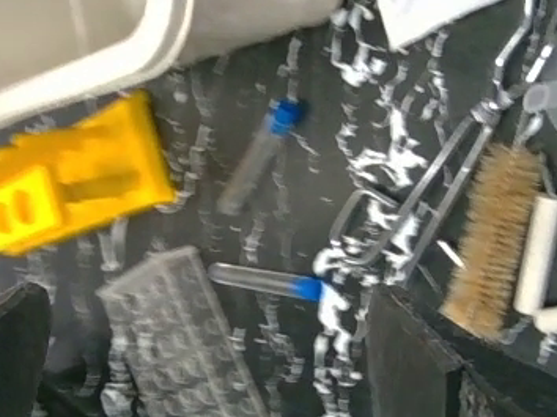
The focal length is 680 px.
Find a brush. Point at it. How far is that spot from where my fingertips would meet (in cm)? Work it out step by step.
Where the fingertips would meet: at (204, 298), depth ≈ 14.9 cm
Brush: at (505, 191), depth ≈ 29.7 cm
Ahead = object depth - fingertip depth = 29.7 - 14.9 = 14.8 cm
Right of the fingertips ≈ 12.4 cm
Down from the fingertips ≈ -2.9 cm
Distance = √(ahead² + right² + down²) = √(14.8² + 12.4² + (-2.9)²) = 19.5 cm
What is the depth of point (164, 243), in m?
0.486
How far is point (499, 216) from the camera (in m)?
0.301
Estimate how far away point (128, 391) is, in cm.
55.5
